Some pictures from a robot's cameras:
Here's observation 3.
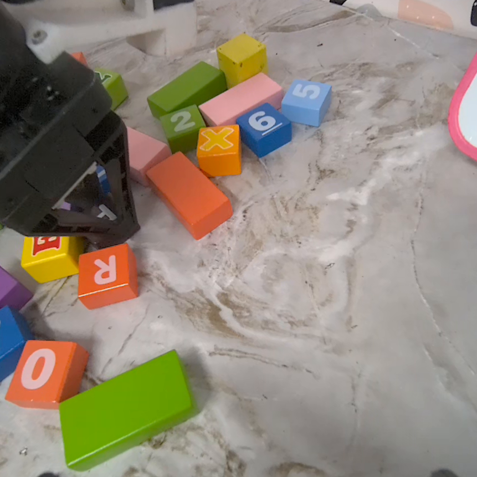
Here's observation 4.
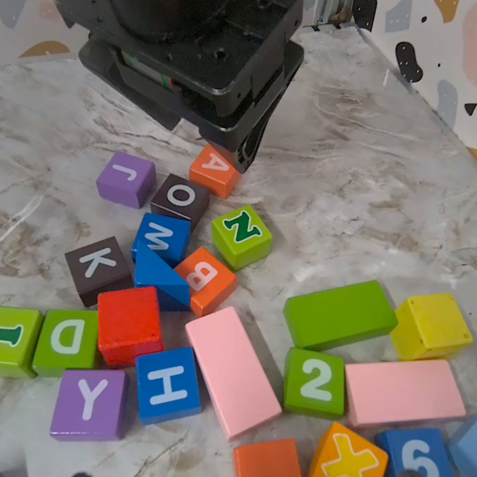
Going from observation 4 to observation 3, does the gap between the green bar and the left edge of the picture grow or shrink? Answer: Shrink
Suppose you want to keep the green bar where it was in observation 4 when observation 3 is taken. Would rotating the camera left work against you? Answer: No
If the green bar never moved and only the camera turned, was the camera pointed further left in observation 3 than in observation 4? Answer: No
